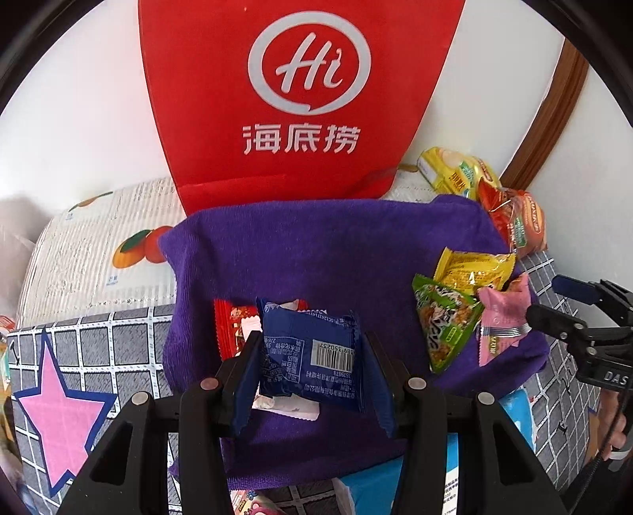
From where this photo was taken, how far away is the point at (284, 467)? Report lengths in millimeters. 111mm or so.
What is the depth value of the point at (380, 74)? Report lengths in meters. The point at (380, 74) sits about 0.129m away.
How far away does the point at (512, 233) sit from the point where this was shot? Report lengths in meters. Maybe 0.237m.
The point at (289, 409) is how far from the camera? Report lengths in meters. 0.134m or so.
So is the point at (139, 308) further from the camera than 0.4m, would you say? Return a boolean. False
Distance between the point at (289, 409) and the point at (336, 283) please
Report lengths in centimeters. About 11.1cm, straight-line.
